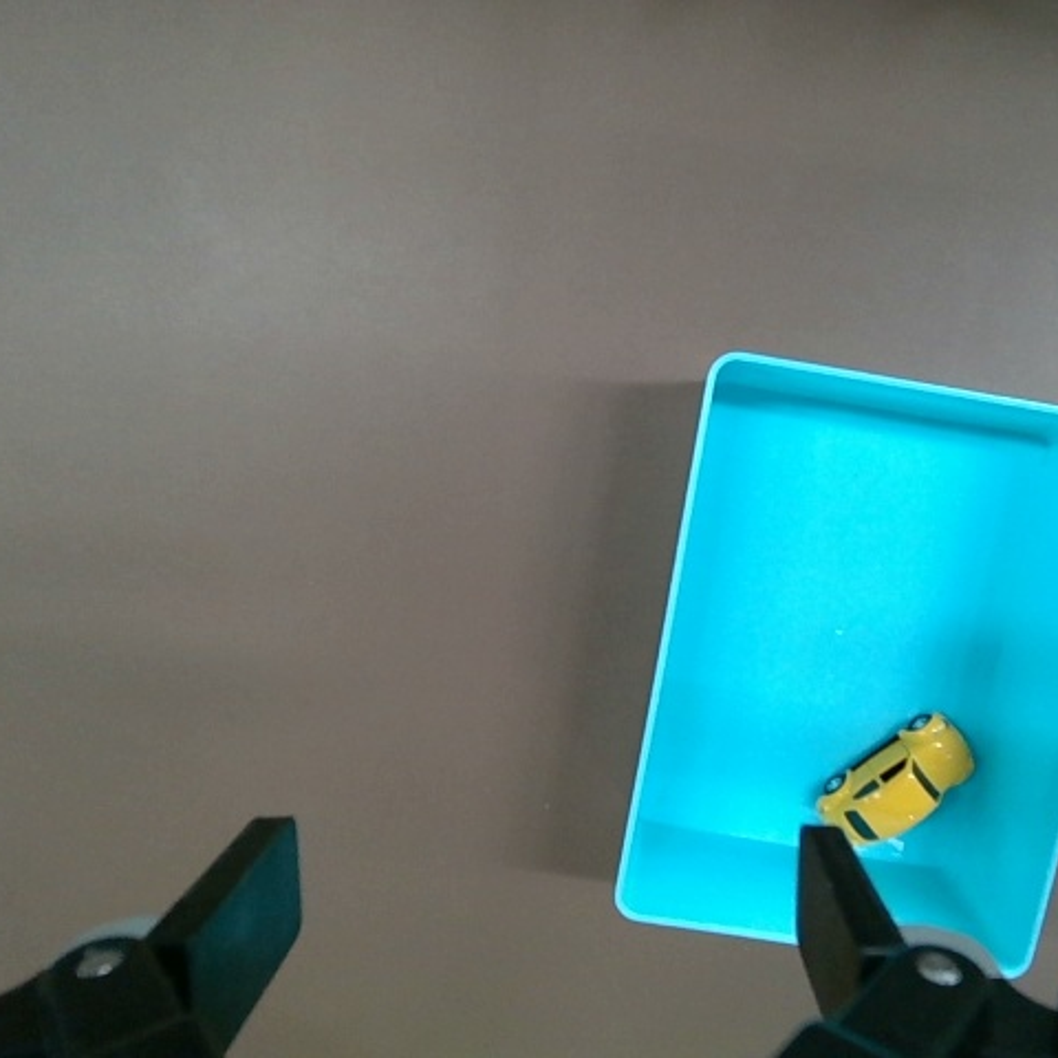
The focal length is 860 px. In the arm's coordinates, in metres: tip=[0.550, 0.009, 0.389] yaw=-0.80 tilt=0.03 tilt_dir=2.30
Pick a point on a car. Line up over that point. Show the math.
Car: pixel (898, 776)
Going straight down, the gripper lands at: (608, 554)
Offset right in the picture ≈ 0.181 m
Offset up in the picture ≈ -0.137 m
Picture right, in the arm's axes = (cos(yaw), sin(yaw)) = (cos(-0.80), sin(-0.80)) = (0.697, -0.717)
Picture up, in the arm's axes = (-sin(yaw), cos(yaw)) = (0.717, 0.697)
Move = offset right · picture right + offset up · picture up = 0.181 · (0.697, -0.717) + (-0.137) · (0.717, 0.697) = (0.028, -0.225) m
Target = tip + move = (0.550, 0.009) + (0.028, -0.225) = (0.578, -0.216) m
Distance to move = √(0.028² + (-0.225)²) = 0.227 m
Lined up to begin with (within 0.02 m)? 0.227 ≥ 0.02, so no
